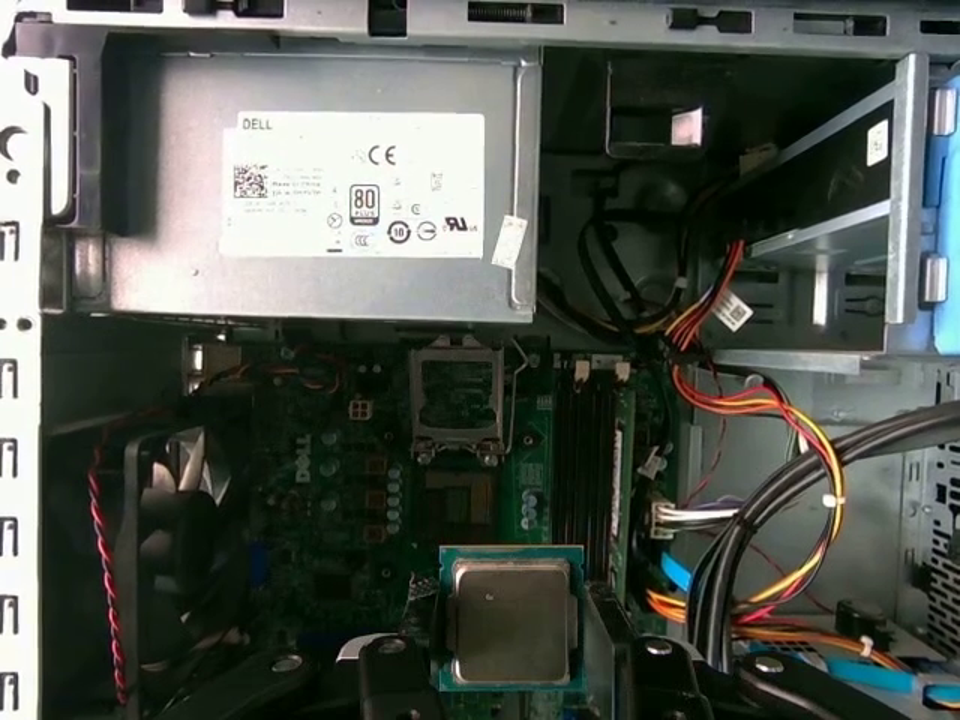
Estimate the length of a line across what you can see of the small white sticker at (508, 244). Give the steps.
Actual size ≈ 1.5 cm
Opposite edges: (503, 265), (517, 216)
Size in the image = sqrt((517 - 503)^2 + (265 - 216)^2) = 51 px
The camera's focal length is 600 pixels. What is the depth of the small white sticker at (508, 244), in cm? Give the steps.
Depth = focal length * actual size / size in the image = 600 * 1.5 / 51 = 17.6 cm
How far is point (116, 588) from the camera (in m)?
0.174
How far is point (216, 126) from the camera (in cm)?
17.5
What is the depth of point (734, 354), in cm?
28.1
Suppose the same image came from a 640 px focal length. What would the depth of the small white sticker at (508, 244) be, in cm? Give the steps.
Depth = focal length * actual size / size in the image = 640 * 1.5 / 51 = 18.8 cm
